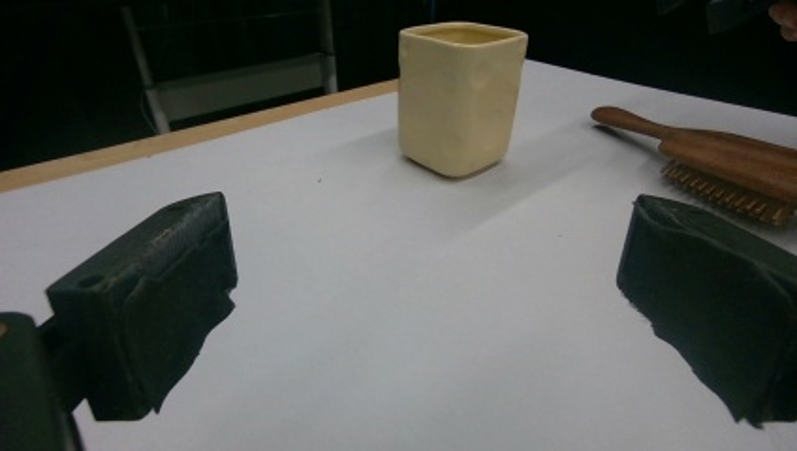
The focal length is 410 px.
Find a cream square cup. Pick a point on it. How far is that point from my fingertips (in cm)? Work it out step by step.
Where the fingertips would meet: at (434, 232), depth ≈ 11.2 cm
Cream square cup: at (461, 96), depth ≈ 30.3 cm
Ahead = object depth − fingertip depth = 30.3 − 11.2 = 19.1 cm
Right of the fingertips ≈ 3.7 cm
Down from the fingertips ≈ -9.8 cm
Distance = √(ahead² + right² + down²) = √(19.1² + 3.7² + (-9.8)²) = 21.8 cm
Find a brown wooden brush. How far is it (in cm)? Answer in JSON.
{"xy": [715, 164], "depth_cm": 31.4}
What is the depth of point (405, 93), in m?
0.339
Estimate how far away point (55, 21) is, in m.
1.215
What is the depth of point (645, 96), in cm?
55.0
